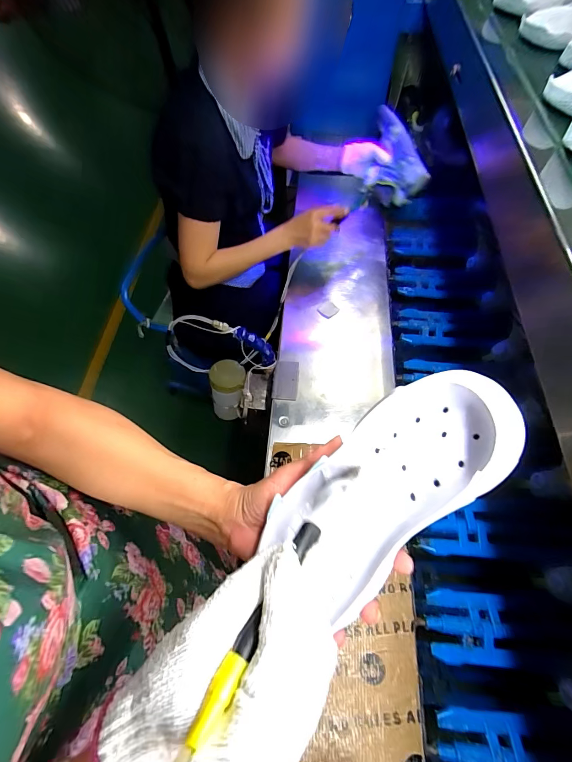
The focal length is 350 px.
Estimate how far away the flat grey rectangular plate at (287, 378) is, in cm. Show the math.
Endpoints: (287, 361), (283, 400)
True size ~ 7.8 cm
Size in pixels = sqrt((287 - 283)**2 + (400 - 361)**2) = 39 px
Distance = focal length * true size / size in pixels = 350 * 7.8 / 39 = 70.0 cm
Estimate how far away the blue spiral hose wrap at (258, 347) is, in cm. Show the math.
Endpoints: (233, 336), (276, 359)
True size ~ 9.1 cm
Size in pixels = sqrt((276 - 233)**2 + (359 - 336)**2) = 49 px
Distance = focal length * true size / size in pixels = 350 * 9.1 / 49 = 65.0 cm
